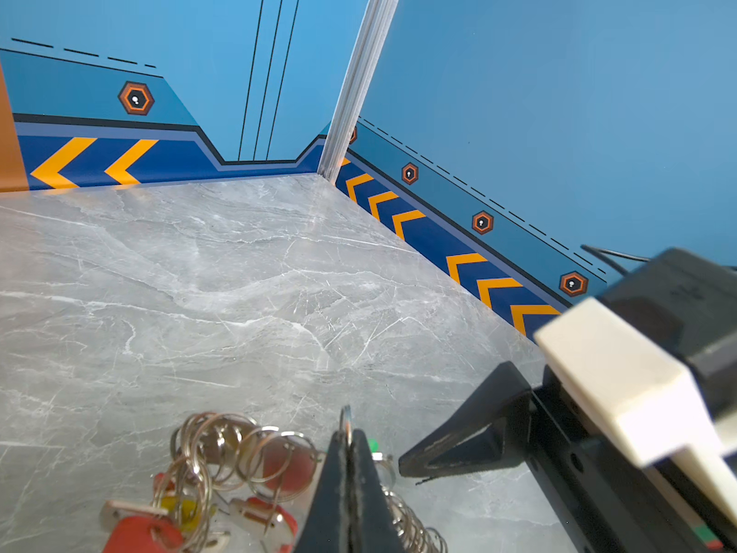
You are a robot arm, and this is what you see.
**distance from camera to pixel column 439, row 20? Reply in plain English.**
In this image, the depth of pixel column 439, row 20 is roughly 24.2 inches.

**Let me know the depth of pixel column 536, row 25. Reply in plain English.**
The camera depth at pixel column 536, row 25 is 21.2 inches.

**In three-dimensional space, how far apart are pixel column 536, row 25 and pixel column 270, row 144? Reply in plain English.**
In the real scene, pixel column 536, row 25 and pixel column 270, row 144 are separated by 21.1 inches, point to point.

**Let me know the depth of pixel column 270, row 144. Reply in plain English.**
From the viewpoint of this photo, pixel column 270, row 144 is 26.2 inches away.

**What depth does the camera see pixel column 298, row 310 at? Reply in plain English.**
The z-distance from the camera to pixel column 298, row 310 is 16.3 inches.

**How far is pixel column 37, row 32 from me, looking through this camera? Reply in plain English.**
From the viewpoint of this photo, pixel column 37, row 32 is 12.7 inches away.

